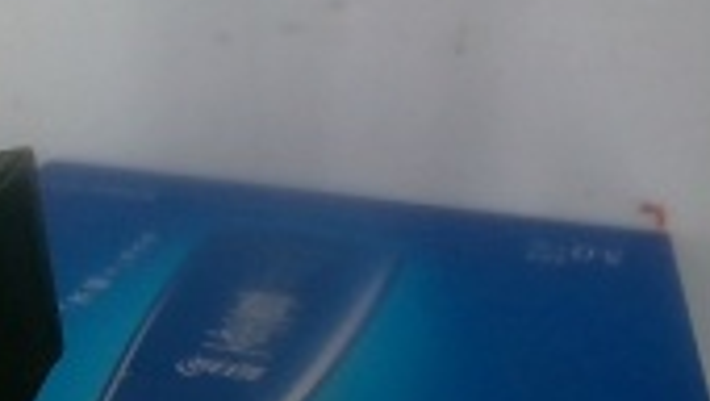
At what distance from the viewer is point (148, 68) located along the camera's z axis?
34.9cm

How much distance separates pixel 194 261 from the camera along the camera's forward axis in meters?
0.291

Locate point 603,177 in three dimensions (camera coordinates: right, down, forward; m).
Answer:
(0.091, -0.009, 0.328)

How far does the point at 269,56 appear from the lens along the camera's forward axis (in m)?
0.337

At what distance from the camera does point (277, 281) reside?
0.282 meters

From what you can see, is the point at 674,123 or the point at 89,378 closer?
the point at 89,378

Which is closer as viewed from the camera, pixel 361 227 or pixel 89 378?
pixel 89 378

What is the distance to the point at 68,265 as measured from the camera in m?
0.285

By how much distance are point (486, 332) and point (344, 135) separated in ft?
0.368

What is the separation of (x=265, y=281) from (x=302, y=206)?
2.42 inches

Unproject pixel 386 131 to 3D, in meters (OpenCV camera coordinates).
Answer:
(0.012, -0.026, 0.338)

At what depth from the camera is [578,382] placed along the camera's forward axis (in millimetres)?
236

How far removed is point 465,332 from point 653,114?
11.6cm

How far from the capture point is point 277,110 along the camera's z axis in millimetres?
344

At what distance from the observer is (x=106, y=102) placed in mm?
358

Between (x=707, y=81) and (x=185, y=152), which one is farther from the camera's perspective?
(x=185, y=152)

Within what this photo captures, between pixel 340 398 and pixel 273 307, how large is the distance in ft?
0.161
